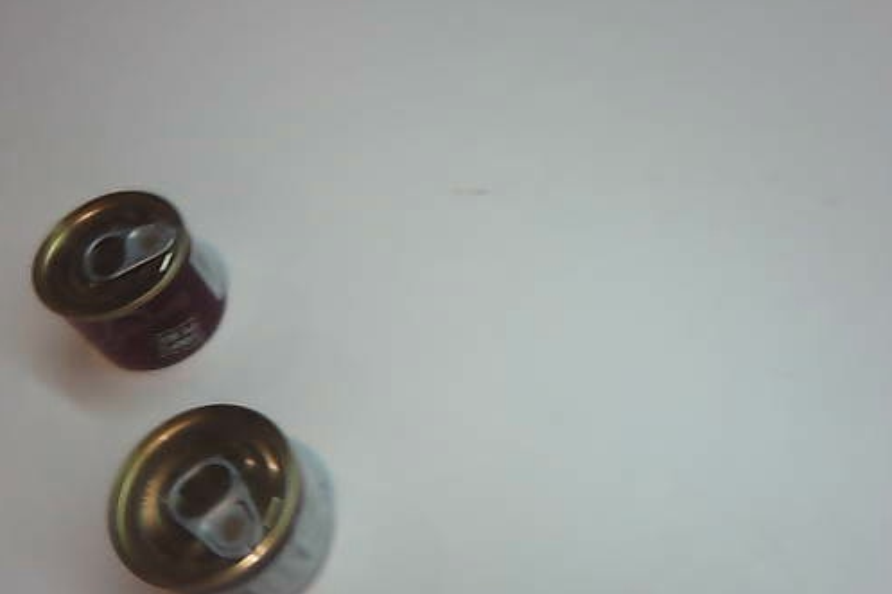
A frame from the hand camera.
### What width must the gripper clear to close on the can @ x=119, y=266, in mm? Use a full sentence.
The can @ x=119, y=266 is approximately 66 mm in width.

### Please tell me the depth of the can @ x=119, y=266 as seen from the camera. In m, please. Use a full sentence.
The depth of the can @ x=119, y=266 is 0.278 m.

